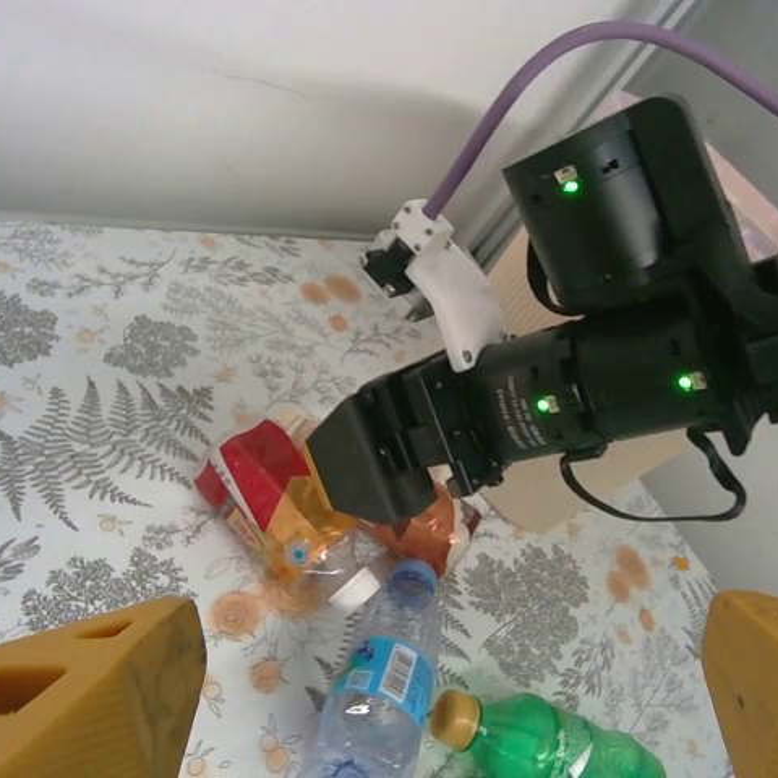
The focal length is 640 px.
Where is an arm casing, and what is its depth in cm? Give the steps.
Location: (626, 397)
Opposite edges: (607, 119), (648, 434)
Apparent size = sqrt((648 - 607)**2 + (434 - 119)**2) = 318 px
True size ~ 11.8 cm
Depth = focal length * true size / apparent size = 640 * 11.8 / 318 = 23.7 cm
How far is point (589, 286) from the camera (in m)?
0.235
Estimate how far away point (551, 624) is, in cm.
51.9
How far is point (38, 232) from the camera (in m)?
0.468
